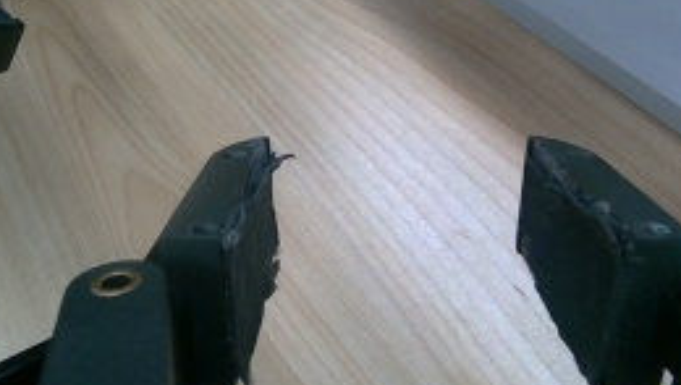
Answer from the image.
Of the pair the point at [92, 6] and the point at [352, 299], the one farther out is the point at [92, 6].
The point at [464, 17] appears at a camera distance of 233 millimetres.
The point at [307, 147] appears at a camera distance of 217 millimetres.
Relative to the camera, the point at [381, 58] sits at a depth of 231 millimetres.
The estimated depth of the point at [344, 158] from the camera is 212 millimetres.
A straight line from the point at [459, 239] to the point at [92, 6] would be 213 millimetres long.
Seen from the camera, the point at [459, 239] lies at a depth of 190 millimetres.
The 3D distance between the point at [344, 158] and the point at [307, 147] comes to 15 millimetres.
